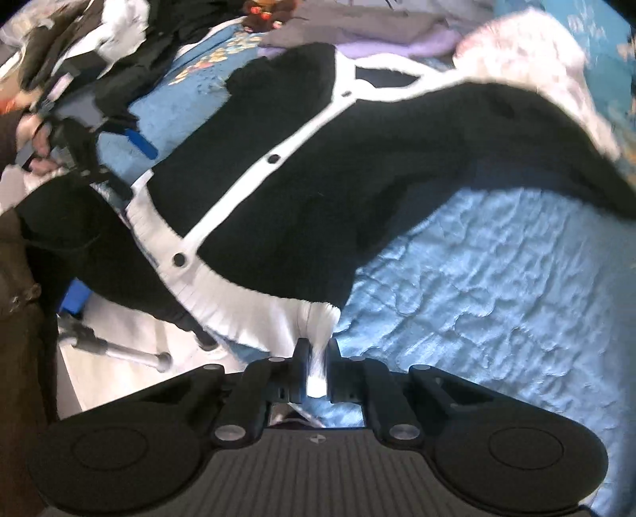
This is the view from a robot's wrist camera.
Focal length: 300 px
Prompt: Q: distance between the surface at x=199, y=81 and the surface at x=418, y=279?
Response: 651 mm

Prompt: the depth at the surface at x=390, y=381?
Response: 83 mm

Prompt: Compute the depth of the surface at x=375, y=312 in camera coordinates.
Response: 183 mm

